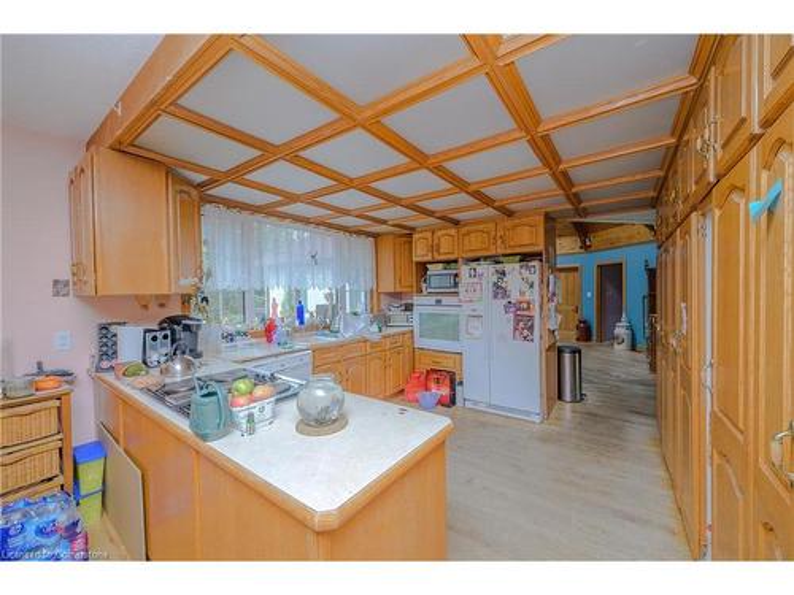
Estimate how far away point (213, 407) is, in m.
1.04
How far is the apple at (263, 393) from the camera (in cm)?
115.6
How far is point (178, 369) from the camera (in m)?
1.84
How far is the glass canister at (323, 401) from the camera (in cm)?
112.1
